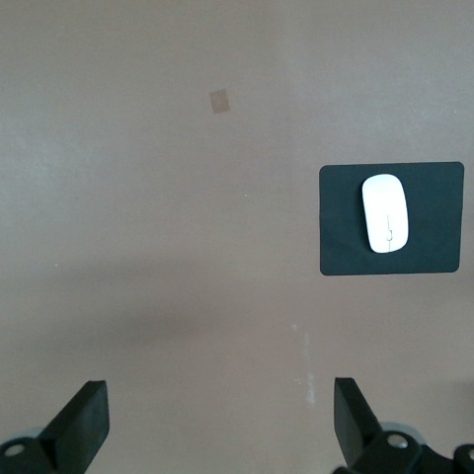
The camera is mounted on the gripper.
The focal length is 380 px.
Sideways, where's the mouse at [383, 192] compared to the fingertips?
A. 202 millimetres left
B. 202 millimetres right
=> B.
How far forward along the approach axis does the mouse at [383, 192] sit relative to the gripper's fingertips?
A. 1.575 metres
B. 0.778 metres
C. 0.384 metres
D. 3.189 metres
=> C.
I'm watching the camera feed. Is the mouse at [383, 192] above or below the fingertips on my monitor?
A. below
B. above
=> B.
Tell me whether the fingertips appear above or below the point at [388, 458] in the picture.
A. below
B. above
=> B.
